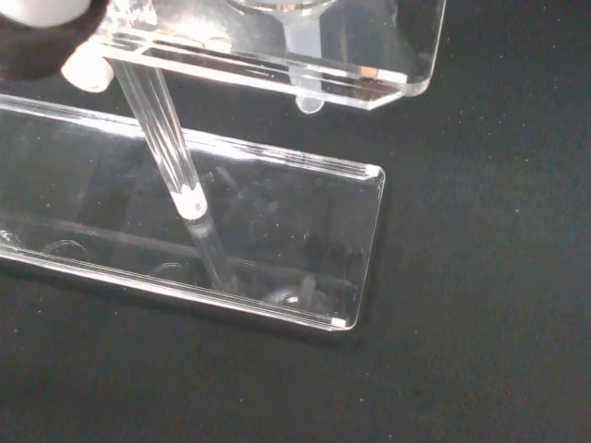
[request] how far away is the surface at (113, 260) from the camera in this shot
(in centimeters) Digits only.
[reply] 30.0
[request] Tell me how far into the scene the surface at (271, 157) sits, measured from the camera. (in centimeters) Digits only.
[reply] 32.7
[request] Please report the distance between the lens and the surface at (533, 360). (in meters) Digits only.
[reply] 0.278
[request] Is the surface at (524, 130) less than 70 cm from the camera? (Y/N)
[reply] Y
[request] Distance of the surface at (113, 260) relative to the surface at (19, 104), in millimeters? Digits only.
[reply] 125
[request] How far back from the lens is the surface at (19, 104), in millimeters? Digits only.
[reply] 345
